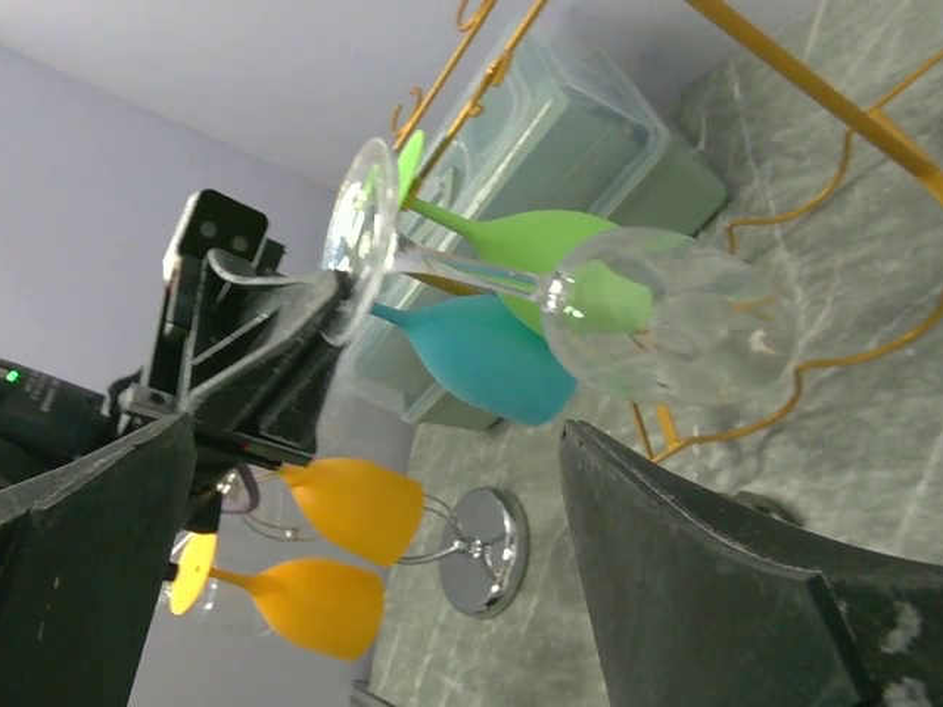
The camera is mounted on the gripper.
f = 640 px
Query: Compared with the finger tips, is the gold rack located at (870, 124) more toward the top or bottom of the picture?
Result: Top.
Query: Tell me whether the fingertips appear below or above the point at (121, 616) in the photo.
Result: Above.
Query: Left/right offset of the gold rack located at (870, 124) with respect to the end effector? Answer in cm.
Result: Right 28.3 cm.
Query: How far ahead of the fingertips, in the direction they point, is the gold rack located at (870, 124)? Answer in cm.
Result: 26.1 cm.
